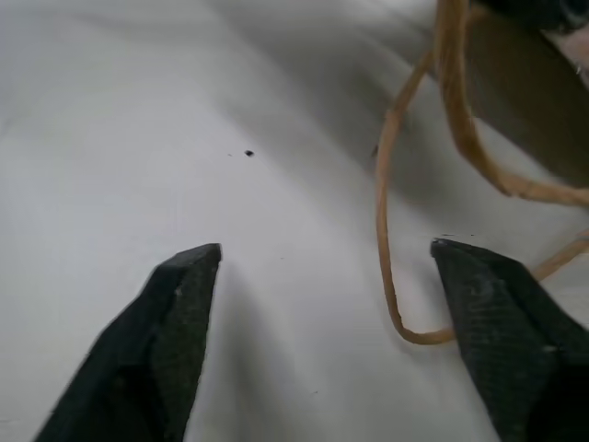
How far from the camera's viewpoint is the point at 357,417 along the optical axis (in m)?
0.098

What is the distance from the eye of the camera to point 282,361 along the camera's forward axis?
0.346 feet

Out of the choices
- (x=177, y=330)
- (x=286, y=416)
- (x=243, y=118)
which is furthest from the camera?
(x=243, y=118)

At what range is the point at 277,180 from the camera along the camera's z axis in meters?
0.140

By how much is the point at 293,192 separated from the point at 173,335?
0.079m

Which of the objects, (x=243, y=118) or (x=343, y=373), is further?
(x=243, y=118)

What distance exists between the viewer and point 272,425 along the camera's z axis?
3.83 inches

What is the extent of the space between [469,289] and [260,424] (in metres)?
0.064

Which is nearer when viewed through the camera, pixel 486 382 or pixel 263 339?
pixel 486 382

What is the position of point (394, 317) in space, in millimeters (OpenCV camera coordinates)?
(32, 29, 110)

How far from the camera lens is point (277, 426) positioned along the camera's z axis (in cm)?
9.7

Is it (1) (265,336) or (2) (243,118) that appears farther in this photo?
(2) (243,118)

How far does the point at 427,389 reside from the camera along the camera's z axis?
0.099 meters

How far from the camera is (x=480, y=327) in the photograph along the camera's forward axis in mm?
77

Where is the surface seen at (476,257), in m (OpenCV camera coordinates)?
(0.042, 0.008, 0.082)

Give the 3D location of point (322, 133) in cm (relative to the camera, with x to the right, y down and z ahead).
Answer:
(1.4, -3.7, 15.3)

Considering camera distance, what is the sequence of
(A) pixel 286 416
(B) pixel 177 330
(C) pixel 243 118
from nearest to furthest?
(B) pixel 177 330 < (A) pixel 286 416 < (C) pixel 243 118

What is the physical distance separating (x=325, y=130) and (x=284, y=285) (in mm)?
72

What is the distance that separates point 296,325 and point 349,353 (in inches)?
0.68

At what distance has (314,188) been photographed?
0.138 metres

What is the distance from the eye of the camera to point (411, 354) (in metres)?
0.104

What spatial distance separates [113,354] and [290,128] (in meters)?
0.117
